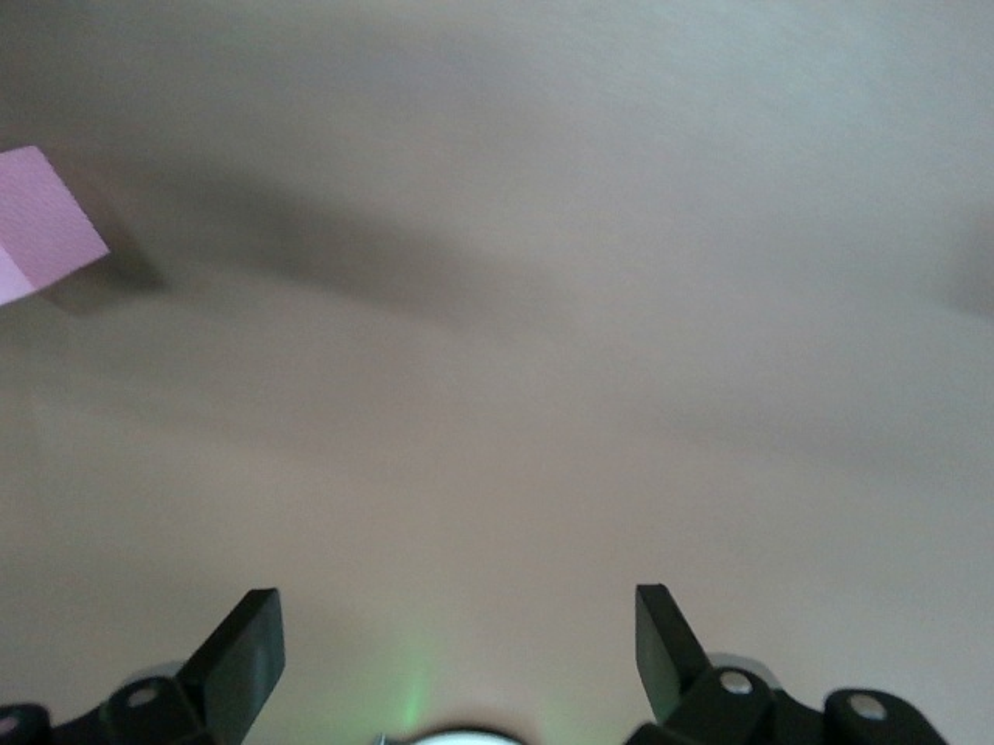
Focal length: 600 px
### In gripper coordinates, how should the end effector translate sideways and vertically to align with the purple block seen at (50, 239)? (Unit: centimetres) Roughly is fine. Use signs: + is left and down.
21, -11

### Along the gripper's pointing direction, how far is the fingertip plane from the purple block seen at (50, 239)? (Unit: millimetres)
140

